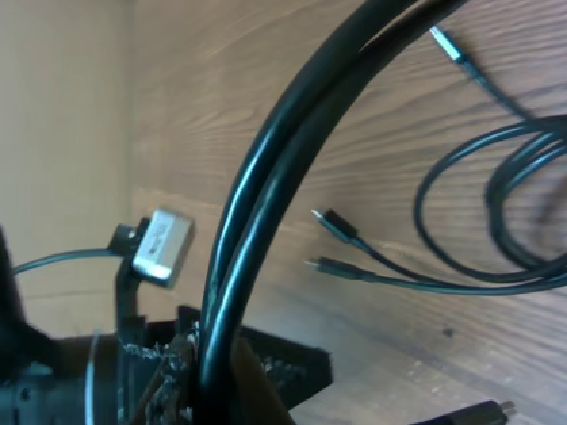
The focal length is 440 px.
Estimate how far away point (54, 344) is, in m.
0.236
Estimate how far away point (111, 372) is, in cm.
22.1
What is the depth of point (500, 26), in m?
0.263
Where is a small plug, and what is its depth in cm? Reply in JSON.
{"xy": [338, 226], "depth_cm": 38.6}
